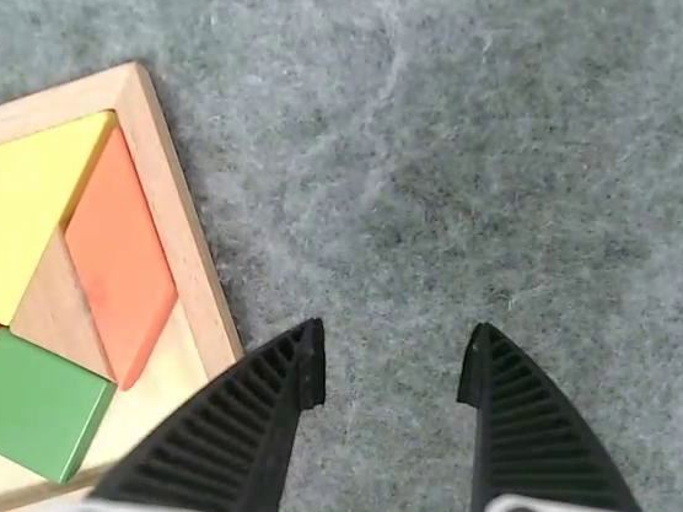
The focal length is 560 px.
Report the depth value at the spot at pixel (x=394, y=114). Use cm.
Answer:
roughly 16.5 centimetres
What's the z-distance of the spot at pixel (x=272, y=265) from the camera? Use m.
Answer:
roughly 0.172 metres
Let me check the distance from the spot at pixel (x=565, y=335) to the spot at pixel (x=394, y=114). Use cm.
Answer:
roughly 8.5 centimetres
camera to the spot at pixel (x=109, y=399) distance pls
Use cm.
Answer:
roughly 17.7 centimetres
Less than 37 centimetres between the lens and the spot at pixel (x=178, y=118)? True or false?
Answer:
true
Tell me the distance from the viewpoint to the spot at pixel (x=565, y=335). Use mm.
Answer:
roughly 170 millimetres
